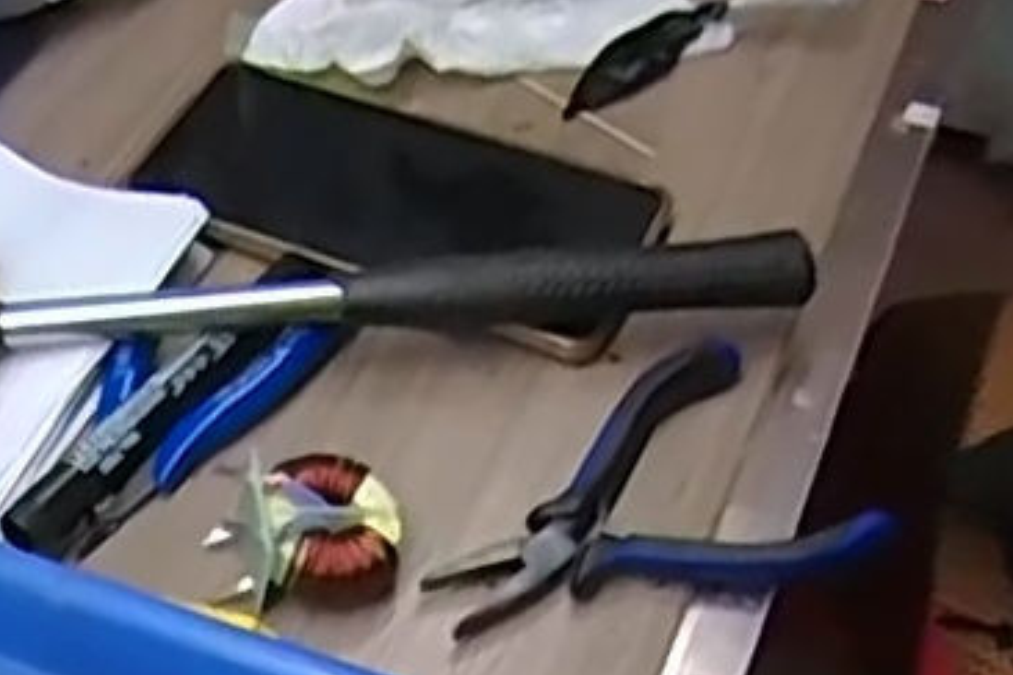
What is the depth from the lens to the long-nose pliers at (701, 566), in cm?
42.0
